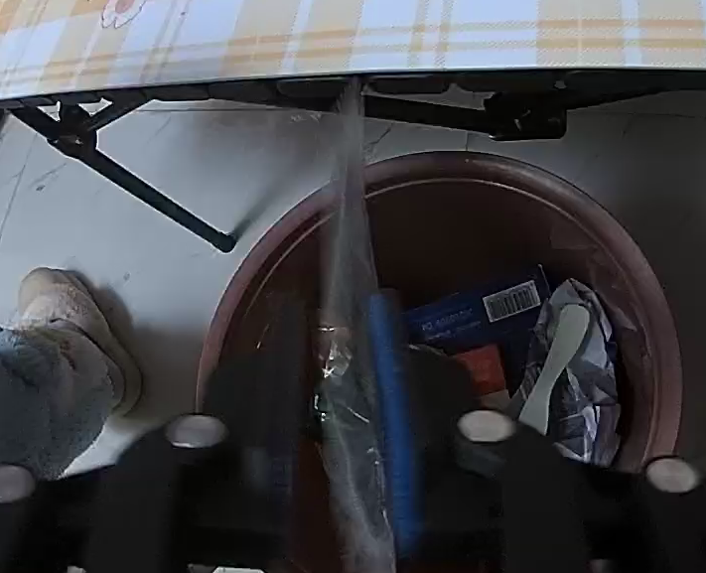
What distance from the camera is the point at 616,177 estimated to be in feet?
2.037

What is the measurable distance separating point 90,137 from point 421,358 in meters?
0.488

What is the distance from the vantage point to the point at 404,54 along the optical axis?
170mm

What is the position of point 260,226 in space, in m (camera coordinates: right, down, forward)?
(-0.118, -0.075, 0.775)

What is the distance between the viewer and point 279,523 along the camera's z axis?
7.3cm

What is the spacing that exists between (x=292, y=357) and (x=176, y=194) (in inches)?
31.10

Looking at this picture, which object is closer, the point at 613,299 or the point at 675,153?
the point at 613,299

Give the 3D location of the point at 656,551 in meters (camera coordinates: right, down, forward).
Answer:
(0.036, 0.034, 0.062)

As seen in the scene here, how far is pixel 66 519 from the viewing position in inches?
2.90

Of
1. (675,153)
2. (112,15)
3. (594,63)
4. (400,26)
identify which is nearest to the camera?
(594,63)

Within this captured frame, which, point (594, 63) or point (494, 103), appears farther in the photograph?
point (494, 103)

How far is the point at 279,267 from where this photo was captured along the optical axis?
364 mm

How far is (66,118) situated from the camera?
49.1 centimetres

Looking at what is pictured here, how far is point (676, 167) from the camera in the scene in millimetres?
596

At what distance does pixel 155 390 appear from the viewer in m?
0.775

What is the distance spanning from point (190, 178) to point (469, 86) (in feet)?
2.381

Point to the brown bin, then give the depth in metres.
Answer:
[529, 214], 0.333 metres

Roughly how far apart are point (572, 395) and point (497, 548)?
290 millimetres

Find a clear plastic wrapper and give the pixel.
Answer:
[355, 323]
